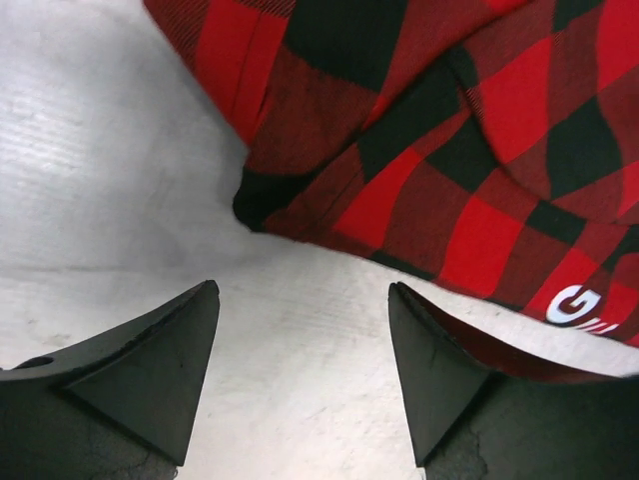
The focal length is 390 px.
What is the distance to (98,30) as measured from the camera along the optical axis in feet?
0.373

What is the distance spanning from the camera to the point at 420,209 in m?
0.160

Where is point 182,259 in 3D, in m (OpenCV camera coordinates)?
(-0.054, 0.006, 0.156)

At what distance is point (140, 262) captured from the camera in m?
0.151

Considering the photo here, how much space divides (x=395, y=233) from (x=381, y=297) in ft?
0.180

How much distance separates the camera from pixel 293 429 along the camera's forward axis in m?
0.230

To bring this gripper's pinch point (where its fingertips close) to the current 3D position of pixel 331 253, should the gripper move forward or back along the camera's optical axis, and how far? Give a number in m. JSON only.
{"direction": "forward", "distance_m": 0.030}

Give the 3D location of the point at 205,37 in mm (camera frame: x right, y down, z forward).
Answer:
(-30, -55, 104)

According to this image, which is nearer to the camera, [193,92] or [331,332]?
[193,92]

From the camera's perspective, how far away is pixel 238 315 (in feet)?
0.585

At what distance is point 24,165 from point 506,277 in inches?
8.26

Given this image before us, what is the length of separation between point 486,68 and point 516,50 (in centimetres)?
1.5

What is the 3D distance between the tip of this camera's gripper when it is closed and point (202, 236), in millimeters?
46

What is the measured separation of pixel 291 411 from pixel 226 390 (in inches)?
1.76

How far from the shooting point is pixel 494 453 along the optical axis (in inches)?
2.48

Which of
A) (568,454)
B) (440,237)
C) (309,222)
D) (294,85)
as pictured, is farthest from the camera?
(440,237)

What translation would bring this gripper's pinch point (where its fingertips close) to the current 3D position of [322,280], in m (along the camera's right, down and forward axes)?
(0.008, 0.000, 0.036)

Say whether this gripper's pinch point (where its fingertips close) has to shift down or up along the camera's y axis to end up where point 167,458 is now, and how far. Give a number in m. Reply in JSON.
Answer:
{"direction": "down", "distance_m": 0.037}

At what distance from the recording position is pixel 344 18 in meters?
0.117

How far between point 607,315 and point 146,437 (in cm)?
28.4

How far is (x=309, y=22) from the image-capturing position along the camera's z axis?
0.114 meters

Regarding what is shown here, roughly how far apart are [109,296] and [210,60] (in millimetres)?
100

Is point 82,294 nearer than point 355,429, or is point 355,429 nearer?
point 82,294

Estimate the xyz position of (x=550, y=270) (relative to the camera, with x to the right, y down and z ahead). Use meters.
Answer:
(0.127, 0.014, 0.211)

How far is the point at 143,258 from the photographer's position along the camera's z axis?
151mm

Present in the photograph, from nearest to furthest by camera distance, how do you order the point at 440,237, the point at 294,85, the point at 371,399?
the point at 294,85, the point at 440,237, the point at 371,399

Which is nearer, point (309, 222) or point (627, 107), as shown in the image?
point (309, 222)
